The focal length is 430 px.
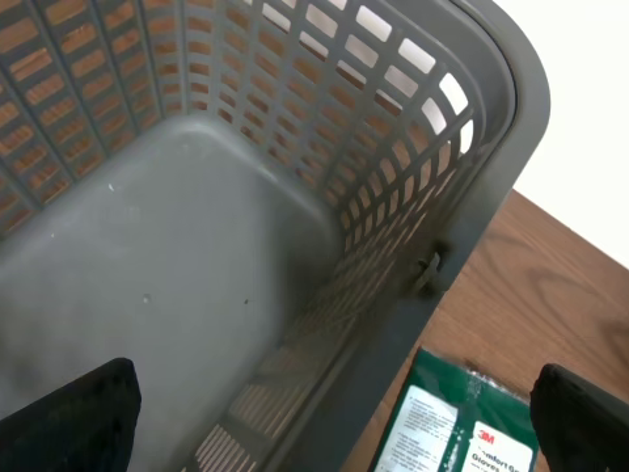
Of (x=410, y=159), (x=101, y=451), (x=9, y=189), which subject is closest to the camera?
(x=101, y=451)

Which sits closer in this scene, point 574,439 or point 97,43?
point 574,439

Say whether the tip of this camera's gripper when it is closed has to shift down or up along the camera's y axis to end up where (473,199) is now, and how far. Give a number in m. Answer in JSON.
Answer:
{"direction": "up", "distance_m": 0.050}

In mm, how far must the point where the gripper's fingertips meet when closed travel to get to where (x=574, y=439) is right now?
49

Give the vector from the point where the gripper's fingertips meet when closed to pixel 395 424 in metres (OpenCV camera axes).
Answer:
(0.073, 0.145, 0.303)

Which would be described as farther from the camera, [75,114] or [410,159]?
[75,114]

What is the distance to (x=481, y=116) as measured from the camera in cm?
24.2

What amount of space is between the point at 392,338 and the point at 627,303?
0.528 metres

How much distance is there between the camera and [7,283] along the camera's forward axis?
381mm

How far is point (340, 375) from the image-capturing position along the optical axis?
0.514 ft

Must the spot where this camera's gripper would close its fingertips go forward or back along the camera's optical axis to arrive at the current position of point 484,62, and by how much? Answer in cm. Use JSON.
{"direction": "forward", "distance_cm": 14.1}

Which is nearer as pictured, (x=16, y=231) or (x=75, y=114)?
(x=75, y=114)

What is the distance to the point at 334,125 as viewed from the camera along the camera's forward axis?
36.7 cm

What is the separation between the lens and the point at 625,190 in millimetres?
471

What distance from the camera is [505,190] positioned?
19.2cm

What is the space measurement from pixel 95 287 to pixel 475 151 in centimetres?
34.4

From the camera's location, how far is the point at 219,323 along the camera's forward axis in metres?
0.406

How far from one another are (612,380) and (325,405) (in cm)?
49.5

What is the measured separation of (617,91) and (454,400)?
34.5cm

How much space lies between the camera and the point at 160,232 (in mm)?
426

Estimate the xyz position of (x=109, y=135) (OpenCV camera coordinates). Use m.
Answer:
(-0.188, -0.092, 0.400)

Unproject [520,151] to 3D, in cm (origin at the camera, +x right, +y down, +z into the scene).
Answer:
(10.1, -4.2, 20.3)

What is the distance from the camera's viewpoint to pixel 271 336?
1.343 feet

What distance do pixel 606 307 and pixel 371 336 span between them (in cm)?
50.2

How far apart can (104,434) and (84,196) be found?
38.5cm

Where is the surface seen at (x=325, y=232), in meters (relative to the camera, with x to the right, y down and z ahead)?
(0.013, -0.004, 0.460)

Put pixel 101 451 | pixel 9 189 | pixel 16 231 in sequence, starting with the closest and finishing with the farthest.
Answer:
pixel 101 451 < pixel 9 189 < pixel 16 231
